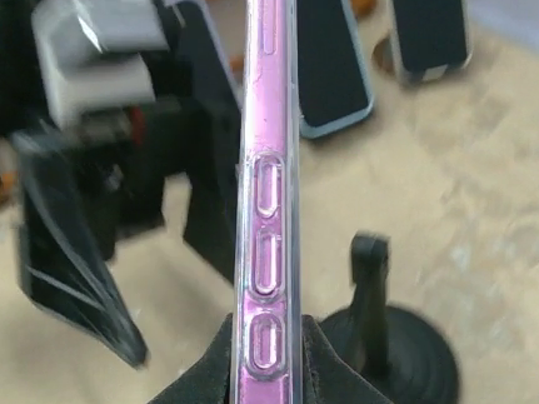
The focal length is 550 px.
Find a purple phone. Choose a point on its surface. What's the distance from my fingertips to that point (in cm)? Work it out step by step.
Where the fingertips would meet: at (271, 323), depth: about 15.0 cm
Purple phone: at (265, 359), depth: about 8.1 cm
Ahead = object depth - fingertip depth = 8.1 - 15.0 = -6.9 cm
Right of the fingertips: about 0.0 cm
Down from the fingertips: about -0.2 cm
Straight-line distance = sqrt(ahead^2 + right^2 + down^2) = sqrt((-6.9)^2 + 0.0^2 + (-0.2)^2) = 6.9 cm
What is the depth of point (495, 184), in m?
0.47
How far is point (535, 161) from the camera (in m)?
0.47
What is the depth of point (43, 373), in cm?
43.0
